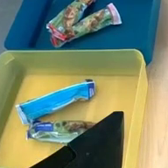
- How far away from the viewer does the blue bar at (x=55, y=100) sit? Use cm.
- 47 cm.
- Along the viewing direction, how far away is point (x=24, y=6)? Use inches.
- 22 in.
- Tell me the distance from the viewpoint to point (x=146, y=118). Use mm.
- 420 mm.
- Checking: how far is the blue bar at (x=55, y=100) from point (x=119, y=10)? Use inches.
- 9 in.
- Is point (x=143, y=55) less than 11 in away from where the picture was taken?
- No.
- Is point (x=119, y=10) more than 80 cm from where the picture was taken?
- No.
